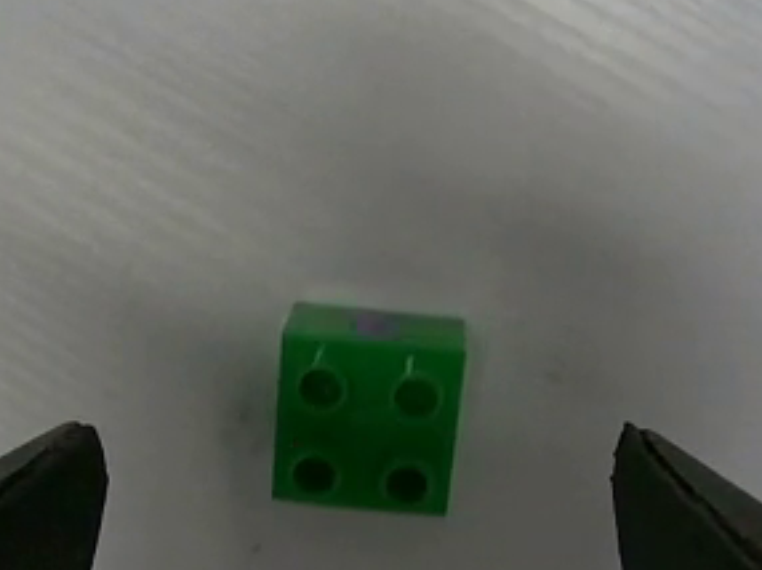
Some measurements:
> Looking at the picture, what's the actual width of the green lego located at (374, 379)? Report lengths in inches. Format: JSON
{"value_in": 1.2}
> How far from the camera would you say the green lego located at (374, 379) is? Report lengths in inches. Format: JSON
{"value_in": 6.9}
